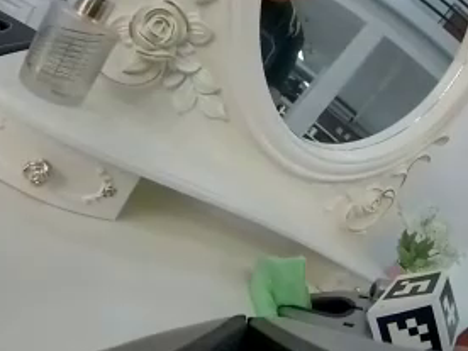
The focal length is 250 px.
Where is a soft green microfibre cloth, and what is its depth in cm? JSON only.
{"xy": [277, 284], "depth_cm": 31.7}
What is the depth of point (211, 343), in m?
0.079
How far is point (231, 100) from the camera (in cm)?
32.9
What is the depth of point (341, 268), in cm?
44.7
